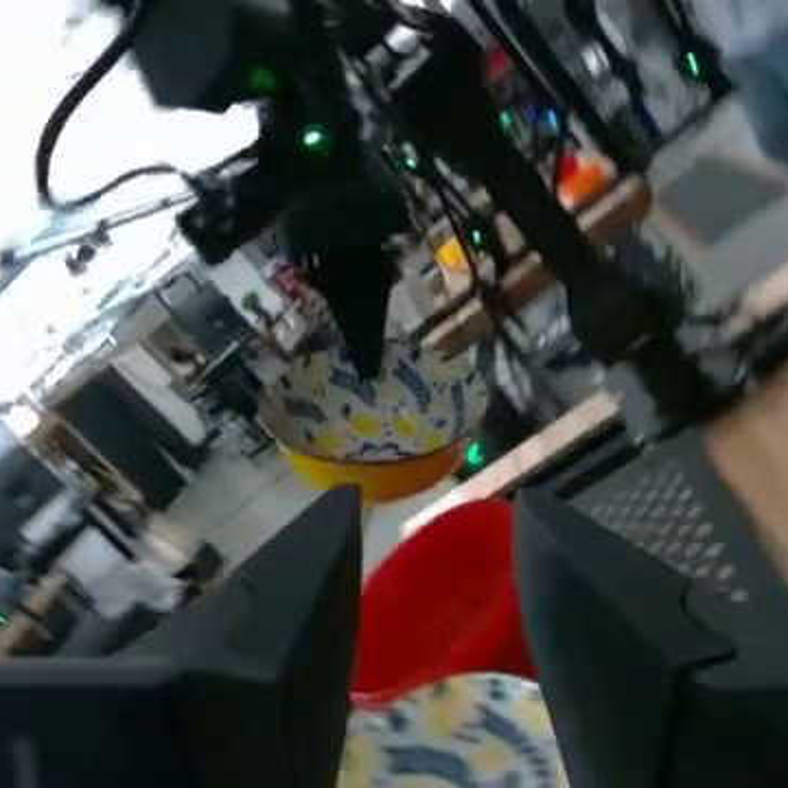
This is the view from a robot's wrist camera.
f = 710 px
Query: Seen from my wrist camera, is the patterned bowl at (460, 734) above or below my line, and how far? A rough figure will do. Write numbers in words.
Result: down by fifteen centimetres
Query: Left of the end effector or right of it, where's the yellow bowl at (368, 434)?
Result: left
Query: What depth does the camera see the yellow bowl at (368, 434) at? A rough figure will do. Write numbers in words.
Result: forty-two centimetres
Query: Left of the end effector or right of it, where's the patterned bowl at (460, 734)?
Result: right
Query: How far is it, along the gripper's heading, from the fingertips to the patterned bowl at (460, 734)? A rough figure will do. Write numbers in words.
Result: eleven centimetres
